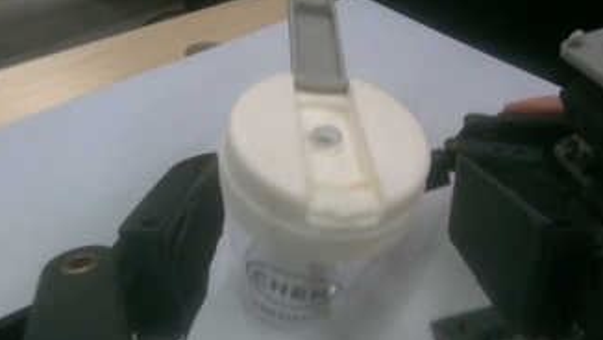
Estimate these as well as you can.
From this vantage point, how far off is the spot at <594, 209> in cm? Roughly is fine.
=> 17
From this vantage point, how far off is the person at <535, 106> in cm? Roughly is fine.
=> 21
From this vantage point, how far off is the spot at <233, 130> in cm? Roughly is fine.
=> 14
